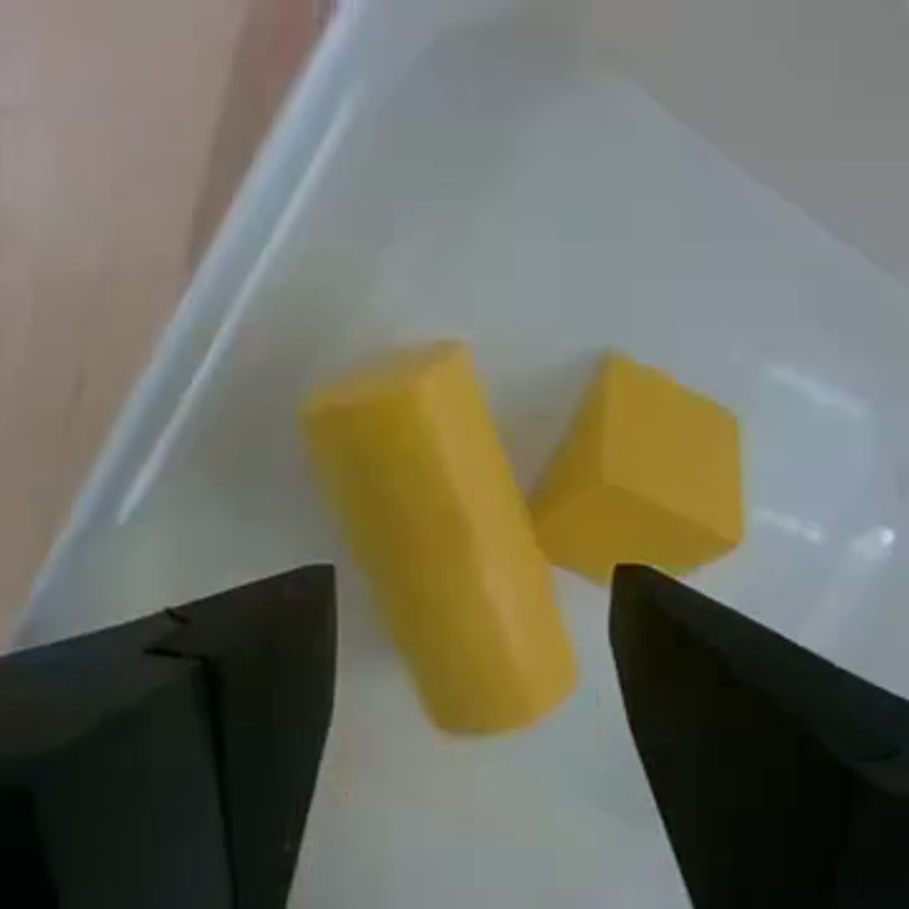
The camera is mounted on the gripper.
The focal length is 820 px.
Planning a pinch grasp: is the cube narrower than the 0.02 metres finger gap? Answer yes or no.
No
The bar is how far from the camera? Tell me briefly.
0.131 metres from the camera.
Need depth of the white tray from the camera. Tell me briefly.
0.153 metres from the camera.
